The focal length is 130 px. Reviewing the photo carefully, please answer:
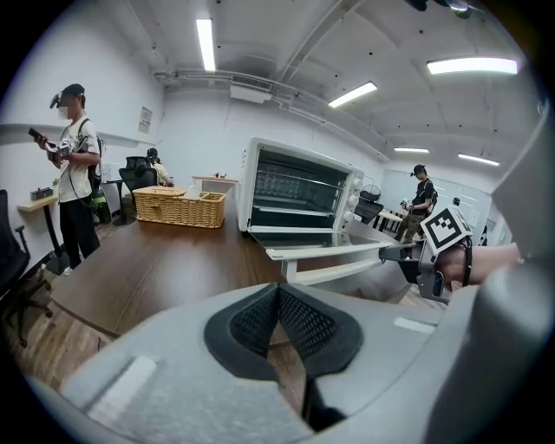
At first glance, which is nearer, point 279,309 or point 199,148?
point 279,309

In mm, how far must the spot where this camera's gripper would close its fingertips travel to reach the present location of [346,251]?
148

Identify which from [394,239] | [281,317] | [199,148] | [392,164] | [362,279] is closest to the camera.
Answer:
[281,317]

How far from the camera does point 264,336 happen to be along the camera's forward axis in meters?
0.08

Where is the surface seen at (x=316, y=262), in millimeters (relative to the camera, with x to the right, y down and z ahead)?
(98, 103, 308)

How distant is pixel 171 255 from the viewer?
0.23 meters

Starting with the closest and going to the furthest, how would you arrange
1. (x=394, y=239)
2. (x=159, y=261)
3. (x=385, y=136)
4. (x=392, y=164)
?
(x=159, y=261), (x=394, y=239), (x=385, y=136), (x=392, y=164)

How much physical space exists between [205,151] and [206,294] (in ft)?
12.37

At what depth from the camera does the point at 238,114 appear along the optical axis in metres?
2.82

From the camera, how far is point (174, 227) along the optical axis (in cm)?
34.1

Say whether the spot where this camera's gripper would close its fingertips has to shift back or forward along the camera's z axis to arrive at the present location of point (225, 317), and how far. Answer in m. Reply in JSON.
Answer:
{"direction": "back", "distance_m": 0.050}

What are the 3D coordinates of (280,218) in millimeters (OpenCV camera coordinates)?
(13, -8, 408)

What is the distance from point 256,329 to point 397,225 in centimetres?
576.1

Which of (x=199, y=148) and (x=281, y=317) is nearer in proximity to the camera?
(x=281, y=317)

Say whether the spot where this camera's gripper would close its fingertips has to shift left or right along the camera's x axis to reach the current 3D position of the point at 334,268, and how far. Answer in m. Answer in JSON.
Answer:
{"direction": "right", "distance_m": 0.092}

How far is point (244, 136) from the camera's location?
3.08 m

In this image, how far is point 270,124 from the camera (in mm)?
3143

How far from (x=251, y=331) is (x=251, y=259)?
0.712ft

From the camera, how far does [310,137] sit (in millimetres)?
3575

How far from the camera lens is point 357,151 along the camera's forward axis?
4.17 metres

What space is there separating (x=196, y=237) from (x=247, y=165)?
0.23 metres

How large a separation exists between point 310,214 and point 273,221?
0.429 feet

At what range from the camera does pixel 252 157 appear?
296 mm

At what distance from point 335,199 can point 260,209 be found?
0.955 ft

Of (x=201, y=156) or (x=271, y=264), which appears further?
(x=201, y=156)

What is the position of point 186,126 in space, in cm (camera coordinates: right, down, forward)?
(-229.3, -242.6, 253.0)

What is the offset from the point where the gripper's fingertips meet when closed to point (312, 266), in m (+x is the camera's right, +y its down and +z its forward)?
(0.076, 0.054, 0.181)
